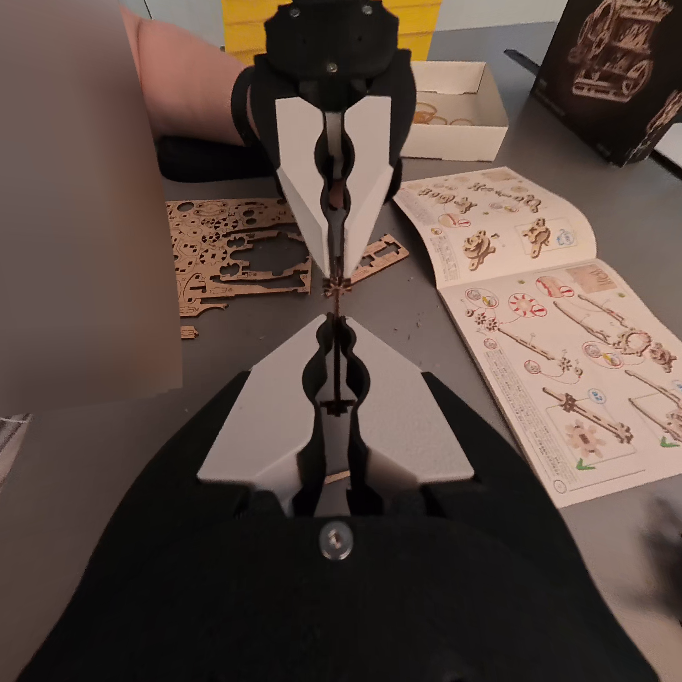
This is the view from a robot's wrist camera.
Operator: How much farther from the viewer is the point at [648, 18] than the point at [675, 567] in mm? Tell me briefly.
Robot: by 124 millimetres
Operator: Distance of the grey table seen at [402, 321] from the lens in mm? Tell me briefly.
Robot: Depth: 213 millimetres.
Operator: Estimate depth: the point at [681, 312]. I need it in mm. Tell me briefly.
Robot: Its depth is about 210 millimetres.
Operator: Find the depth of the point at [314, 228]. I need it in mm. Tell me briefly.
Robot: That's 146 millimetres.
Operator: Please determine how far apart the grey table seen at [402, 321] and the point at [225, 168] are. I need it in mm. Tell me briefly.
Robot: About 257 millimetres, straight-line.
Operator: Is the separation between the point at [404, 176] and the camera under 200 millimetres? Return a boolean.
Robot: False
